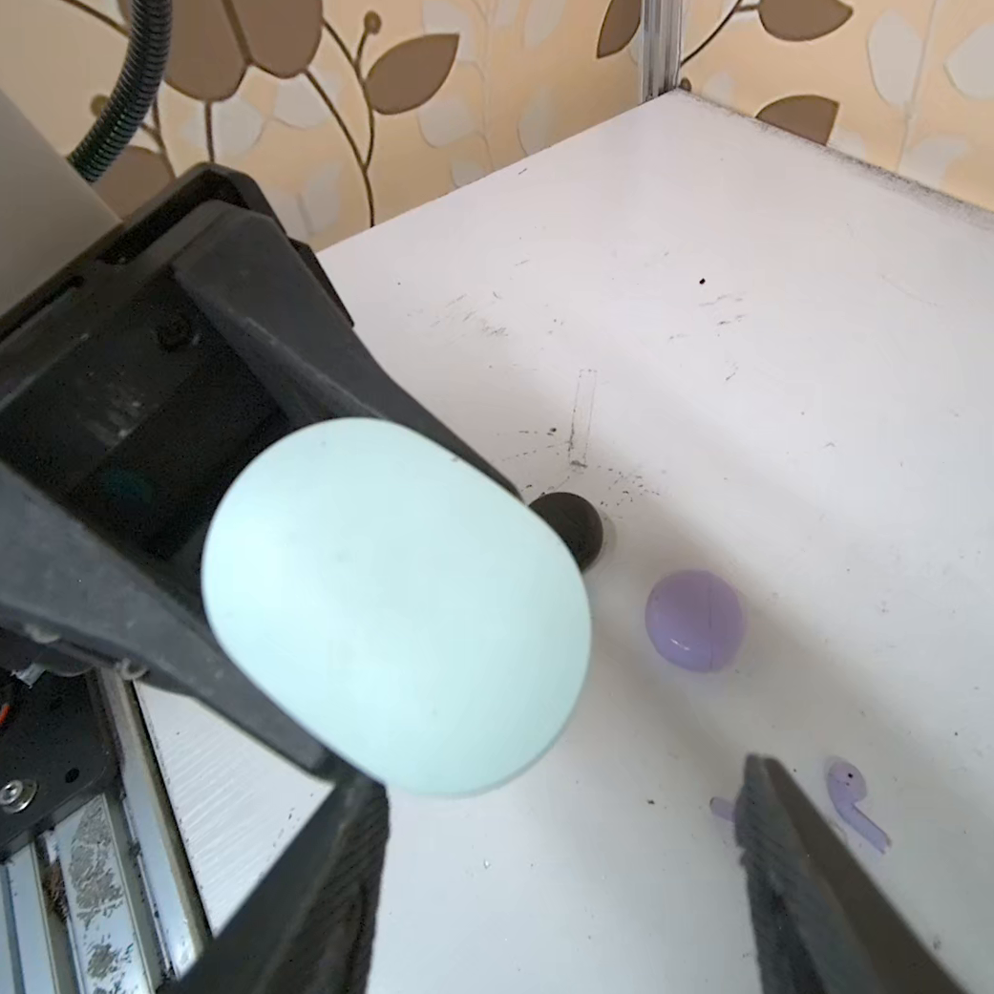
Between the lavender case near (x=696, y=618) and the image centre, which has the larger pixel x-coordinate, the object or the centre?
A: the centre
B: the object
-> B: the object
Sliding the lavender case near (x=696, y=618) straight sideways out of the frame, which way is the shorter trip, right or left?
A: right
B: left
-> A: right
